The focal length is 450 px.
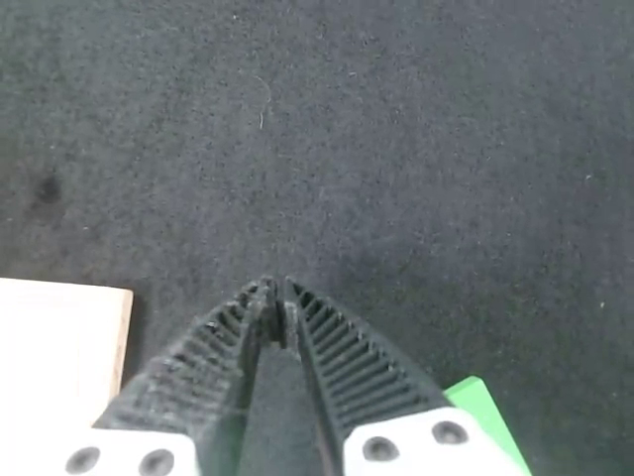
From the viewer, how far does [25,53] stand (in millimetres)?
172

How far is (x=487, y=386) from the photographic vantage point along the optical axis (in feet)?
0.52

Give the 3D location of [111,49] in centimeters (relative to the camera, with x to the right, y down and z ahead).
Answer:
(-7.7, -7.0, 17.4)

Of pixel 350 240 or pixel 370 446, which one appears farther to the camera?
pixel 350 240

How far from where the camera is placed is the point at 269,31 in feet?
0.59

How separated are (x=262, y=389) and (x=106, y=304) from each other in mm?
60

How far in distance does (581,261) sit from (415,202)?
0.07 m

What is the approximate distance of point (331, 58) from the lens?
178 mm

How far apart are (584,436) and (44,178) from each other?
212 mm

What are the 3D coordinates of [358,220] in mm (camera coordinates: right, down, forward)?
(17, -4, 166)

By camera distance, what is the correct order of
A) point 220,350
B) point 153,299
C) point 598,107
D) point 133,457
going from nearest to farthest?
point 133,457, point 220,350, point 153,299, point 598,107

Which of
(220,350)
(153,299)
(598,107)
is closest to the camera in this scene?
(220,350)

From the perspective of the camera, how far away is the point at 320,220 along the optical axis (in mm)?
165

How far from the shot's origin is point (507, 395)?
157 mm

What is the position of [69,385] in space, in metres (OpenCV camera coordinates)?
(-0.080, 0.051, 0.150)

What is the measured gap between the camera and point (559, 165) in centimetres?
17.4

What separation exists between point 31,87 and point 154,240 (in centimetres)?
7.6

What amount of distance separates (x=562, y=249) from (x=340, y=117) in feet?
0.32

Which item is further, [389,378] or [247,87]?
[247,87]

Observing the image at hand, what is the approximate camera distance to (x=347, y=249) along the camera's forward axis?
164mm

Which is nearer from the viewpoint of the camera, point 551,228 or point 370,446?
point 370,446

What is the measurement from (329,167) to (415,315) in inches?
2.48

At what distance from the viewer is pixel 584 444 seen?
0.510ft
